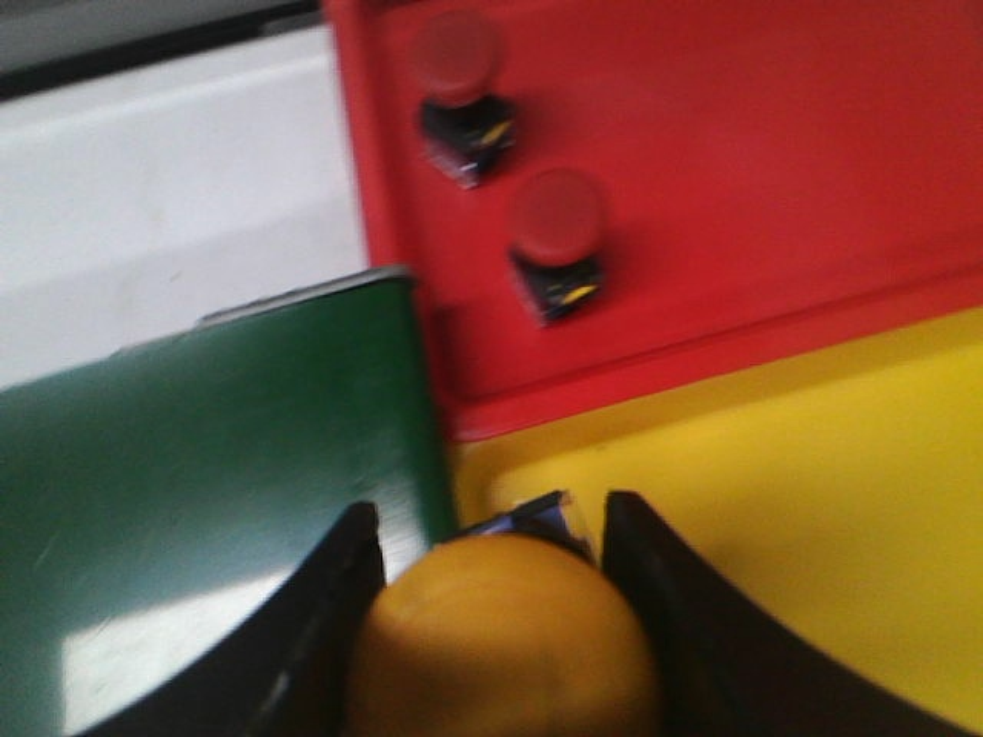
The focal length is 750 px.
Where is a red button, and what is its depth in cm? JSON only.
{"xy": [558, 208], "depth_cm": 28.2}
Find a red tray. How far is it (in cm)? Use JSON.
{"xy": [784, 152], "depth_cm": 36.6}
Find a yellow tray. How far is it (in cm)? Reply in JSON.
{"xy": [820, 475], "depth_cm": 32.5}
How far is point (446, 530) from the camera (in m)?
0.263
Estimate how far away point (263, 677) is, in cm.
7.1
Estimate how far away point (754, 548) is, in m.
0.319
